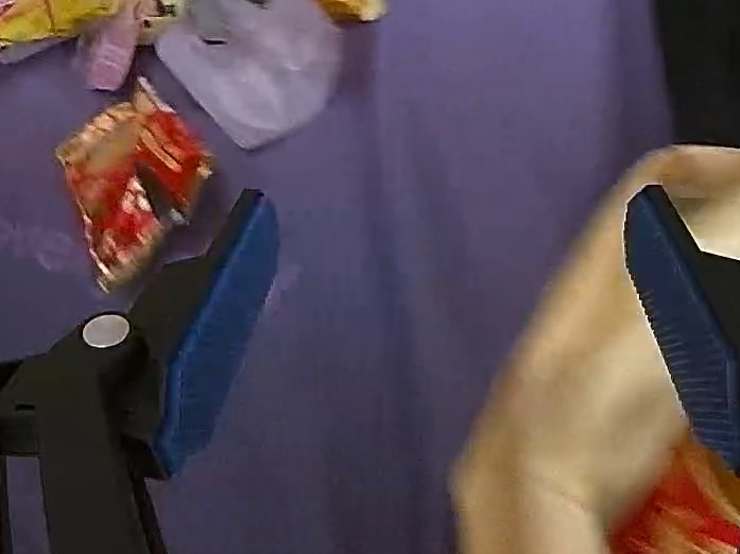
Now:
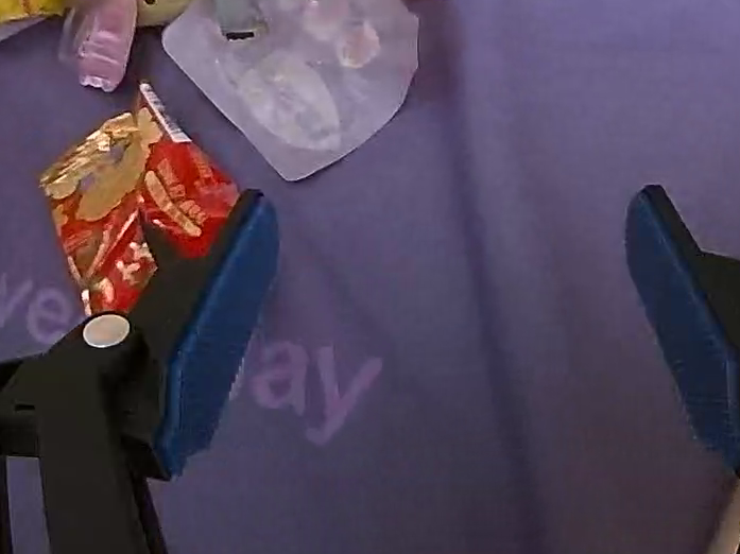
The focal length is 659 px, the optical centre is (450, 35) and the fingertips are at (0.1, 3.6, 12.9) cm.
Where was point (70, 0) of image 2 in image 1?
[84, 24]
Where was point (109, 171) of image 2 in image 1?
[112, 140]
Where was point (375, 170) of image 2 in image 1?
[308, 143]
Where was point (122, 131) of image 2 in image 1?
[123, 114]
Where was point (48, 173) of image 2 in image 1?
[61, 145]
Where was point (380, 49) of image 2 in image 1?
[316, 58]
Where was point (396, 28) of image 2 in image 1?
[328, 44]
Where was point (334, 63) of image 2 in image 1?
[282, 67]
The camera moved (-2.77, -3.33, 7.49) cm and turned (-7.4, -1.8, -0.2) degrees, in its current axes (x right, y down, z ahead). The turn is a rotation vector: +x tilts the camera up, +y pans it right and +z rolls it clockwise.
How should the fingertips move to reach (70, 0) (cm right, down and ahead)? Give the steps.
Match in image 1: (84, 24)
Lens distortion: large, but it has little effect on this depth
Without the rotation = (84, 24) rotated by (7.4, 1.8, 0.2) degrees = (107, -62)
Parallax in y = -62 - 0 = -62 px
Pixels from centre = -62 - 35 = -97 px
Depth = (focal length * move down - pixels from centre * move ahead) / parallax = (659 * (-3.33) - (-97) * 7.49) / (-62) = (-2194.47 - (-726.53)) / (-62) = -1467.94 / (-62) = 23.7 cm
Right of the camera ≈ -15.5 cm
Down from the camera ≈ -1.4 cm
From the fingertips = (right, down, depth) - fingertips = (-15.5, -1.4, 23.7) - (0.1, 3.6, 12.9) = (-15.6, -5.0, 10.8) cm
Would closing now pinch that exact spot? no
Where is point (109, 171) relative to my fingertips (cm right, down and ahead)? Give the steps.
Match in image 1: (112, 140)
Lens distortion: large, but it has little effect on this depth
Without the rotation = (112, 140) rotated by (7.4, 1.8, 0.2) degrees = (141, 52)
Parallax in y = 52 - 171 = -119 px
Pixels from centre = 52 - 35 = 17 px
Depth = (focal length * move down - pixels from centre * move ahead) / parallax = (659 * (-3.33) - 17 * 7.49) / (-119) = (-2194.47 - 127.33) / (-119) = -2321.8 / (-119) = 19.5 cm
Right of the camera ≈ -11.3 cm
Down from the camera ≈ 4.5 cm
From the fingertips = (right, down, depth) - fingertips = (-11.3, 4.5, 19.5) - (0.1, 3.6, 12.9) = (-11.4, 0.9, 6.6) cm
Would closing now pinch that exact spot? no
